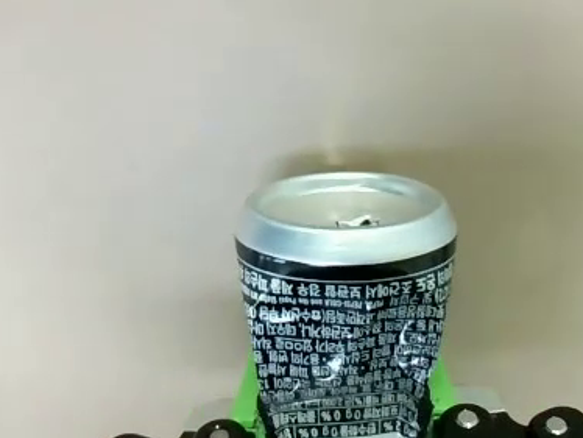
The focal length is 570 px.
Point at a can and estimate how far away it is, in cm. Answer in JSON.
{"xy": [345, 253], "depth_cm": 11.0}
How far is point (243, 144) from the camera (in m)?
0.15
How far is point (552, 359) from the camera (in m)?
0.17
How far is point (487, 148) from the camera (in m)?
0.15
